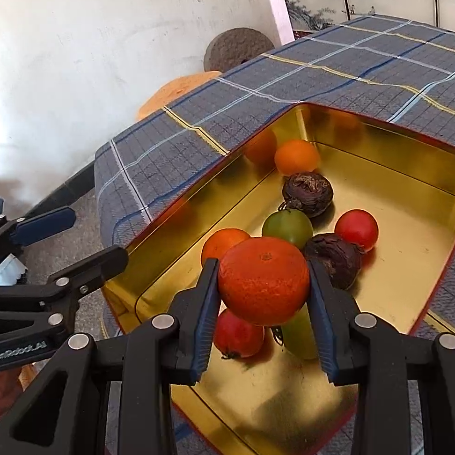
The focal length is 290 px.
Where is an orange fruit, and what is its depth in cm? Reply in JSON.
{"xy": [263, 275], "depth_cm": 10.1}
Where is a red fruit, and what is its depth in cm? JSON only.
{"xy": [356, 226], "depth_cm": 17.9}
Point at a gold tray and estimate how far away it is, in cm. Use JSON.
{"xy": [270, 410], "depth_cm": 13.6}
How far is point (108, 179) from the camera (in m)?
0.355
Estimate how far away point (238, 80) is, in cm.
46.1
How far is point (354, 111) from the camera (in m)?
0.311
